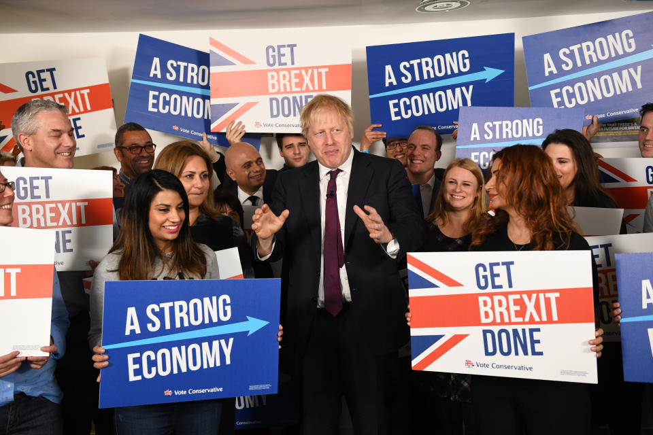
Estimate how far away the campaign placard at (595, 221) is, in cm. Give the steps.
Opposite edges: (568, 211), (623, 213)
True size ≈ 28.8 cm
Size in the image = √((623 - 568)² + (213 - 211)²) = 55 px
Focal length ≈ 590 px
Depth = focal length · true size / size in the image = 590 · 28.8 / 55 = 308.9 cm
